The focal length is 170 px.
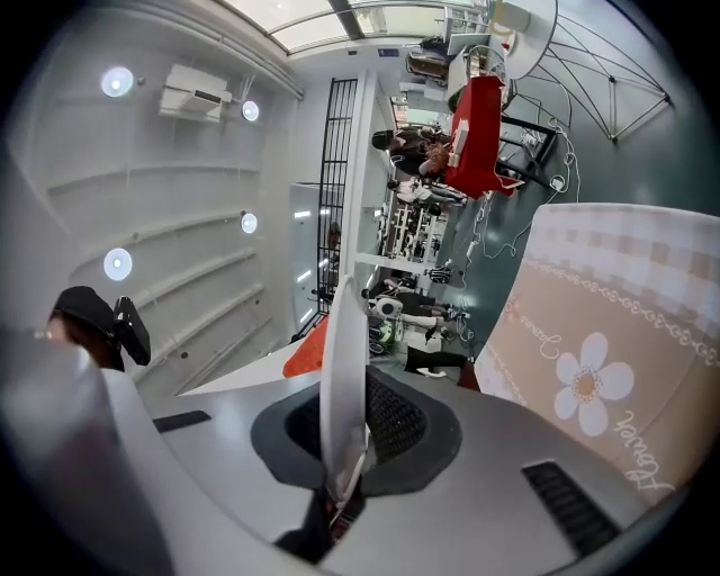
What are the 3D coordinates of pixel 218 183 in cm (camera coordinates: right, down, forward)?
(-370.6, -260.2, 332.0)

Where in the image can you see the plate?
(343,361)

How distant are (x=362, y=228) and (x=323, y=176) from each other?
1779 mm

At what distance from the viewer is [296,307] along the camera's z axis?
22.059 ft

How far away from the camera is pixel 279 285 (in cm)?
585.9

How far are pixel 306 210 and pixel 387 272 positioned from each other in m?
4.859

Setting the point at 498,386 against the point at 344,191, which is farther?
the point at 344,191

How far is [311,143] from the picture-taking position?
3821mm

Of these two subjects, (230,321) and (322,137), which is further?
(230,321)

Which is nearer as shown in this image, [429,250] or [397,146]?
[397,146]

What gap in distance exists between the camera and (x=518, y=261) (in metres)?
1.125

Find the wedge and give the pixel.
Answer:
[305, 351]

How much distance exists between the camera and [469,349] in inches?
65.04

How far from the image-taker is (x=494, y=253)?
1.529 meters

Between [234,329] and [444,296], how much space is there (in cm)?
618.3

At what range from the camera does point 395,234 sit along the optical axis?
19.511 feet

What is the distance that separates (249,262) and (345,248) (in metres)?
3.361

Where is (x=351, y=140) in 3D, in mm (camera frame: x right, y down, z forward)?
(-216, -3363, 3312)

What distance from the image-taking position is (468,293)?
6.614ft
